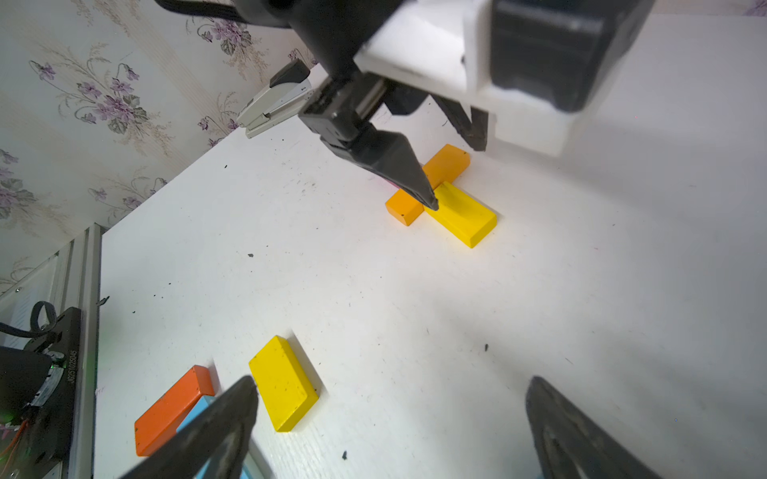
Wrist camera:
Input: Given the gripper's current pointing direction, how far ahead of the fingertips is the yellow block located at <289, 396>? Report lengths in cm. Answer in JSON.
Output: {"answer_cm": 6.3}
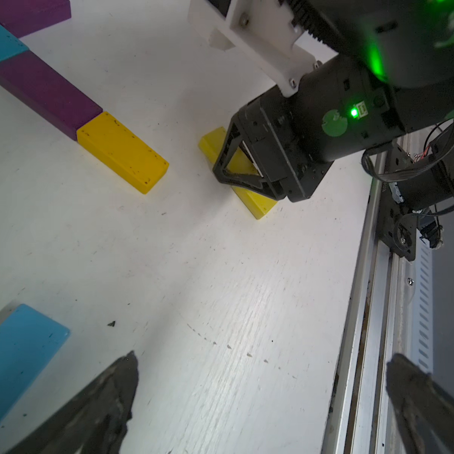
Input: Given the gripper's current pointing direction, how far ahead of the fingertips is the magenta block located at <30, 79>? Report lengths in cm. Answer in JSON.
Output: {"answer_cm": 13.9}
